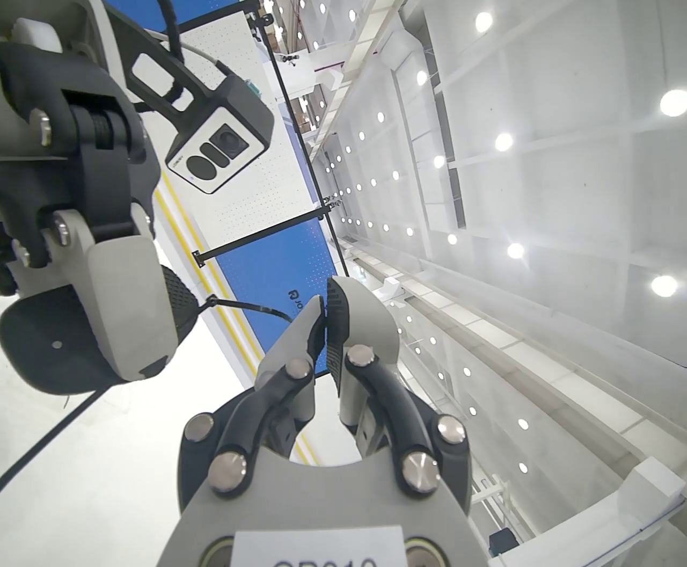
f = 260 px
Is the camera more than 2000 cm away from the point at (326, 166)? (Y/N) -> N
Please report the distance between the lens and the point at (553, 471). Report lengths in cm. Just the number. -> 408.5
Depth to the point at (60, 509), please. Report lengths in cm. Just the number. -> 19.6
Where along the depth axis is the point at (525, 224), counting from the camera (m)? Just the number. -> 3.547
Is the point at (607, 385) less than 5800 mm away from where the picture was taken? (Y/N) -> Y
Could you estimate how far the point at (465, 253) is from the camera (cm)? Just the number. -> 479.3
